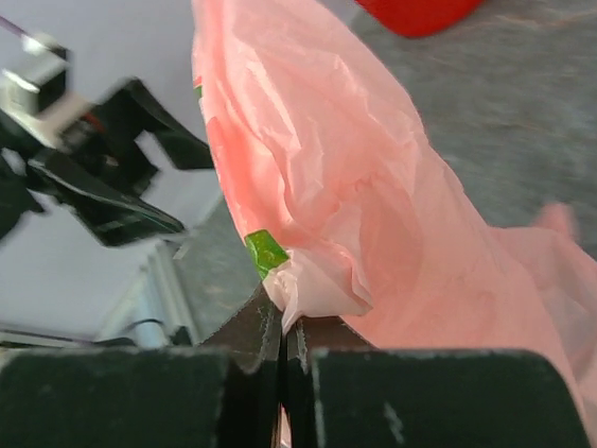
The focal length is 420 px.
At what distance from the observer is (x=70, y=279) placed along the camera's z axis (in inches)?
31.03

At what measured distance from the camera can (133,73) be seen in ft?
2.043

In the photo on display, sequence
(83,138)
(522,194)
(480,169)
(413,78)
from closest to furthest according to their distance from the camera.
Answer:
(83,138) → (522,194) → (480,169) → (413,78)

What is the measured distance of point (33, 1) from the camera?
1.707 ft

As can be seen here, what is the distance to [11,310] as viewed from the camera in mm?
767

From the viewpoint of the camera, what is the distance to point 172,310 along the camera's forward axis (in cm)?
72.0

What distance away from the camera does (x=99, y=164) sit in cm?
37.2

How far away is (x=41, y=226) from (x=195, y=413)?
0.798 meters

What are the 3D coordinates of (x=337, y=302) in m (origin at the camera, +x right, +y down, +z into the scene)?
(0.010, 0.020, 0.107)

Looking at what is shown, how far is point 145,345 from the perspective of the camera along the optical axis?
2.423 feet

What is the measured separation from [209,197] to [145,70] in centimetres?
24.1

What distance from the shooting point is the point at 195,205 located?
78.2 cm

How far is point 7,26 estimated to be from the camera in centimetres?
52.3

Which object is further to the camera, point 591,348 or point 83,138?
point 83,138

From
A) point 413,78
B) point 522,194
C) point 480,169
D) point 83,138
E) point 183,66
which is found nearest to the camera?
point 83,138

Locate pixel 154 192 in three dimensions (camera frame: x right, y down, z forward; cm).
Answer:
(-26.5, -5.8, 75.5)

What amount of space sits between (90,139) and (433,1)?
1.324 ft

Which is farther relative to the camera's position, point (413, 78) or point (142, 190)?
point (413, 78)

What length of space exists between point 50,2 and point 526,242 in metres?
0.631

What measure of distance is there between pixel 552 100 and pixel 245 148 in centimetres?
37.9

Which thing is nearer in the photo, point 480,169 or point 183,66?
point 480,169

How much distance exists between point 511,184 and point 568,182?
0.156ft

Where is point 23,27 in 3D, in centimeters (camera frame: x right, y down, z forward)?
(-36.3, -26.0, 53.1)
